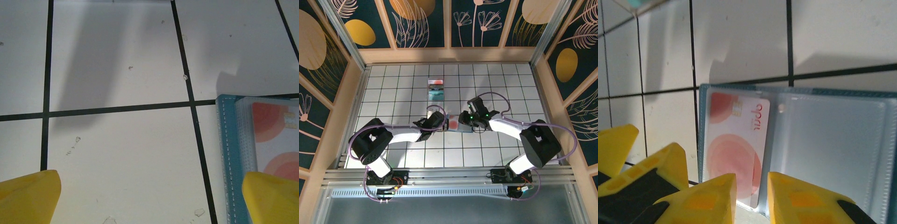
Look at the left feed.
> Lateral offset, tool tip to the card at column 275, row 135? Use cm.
Right by 8.1 cm
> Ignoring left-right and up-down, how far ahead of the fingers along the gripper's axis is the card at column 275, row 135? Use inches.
Approx. 1.2 in
